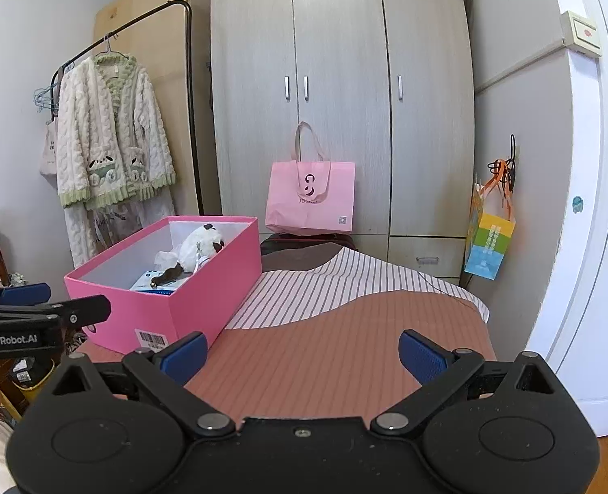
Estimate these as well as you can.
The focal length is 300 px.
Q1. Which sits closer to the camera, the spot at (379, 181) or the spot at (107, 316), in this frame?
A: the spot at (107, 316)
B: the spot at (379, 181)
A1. A

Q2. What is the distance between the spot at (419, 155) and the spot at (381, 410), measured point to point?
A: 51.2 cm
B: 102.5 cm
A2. B

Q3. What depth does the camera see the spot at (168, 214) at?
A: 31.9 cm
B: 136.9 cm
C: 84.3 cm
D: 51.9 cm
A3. B

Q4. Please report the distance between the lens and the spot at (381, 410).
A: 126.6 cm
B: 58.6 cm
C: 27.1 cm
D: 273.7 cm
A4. C

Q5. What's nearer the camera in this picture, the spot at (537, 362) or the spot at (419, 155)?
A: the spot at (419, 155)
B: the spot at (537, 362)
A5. B

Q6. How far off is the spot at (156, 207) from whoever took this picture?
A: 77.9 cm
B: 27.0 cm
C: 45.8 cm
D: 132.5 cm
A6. D

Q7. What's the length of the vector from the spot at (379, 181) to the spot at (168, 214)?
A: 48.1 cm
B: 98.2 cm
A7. B

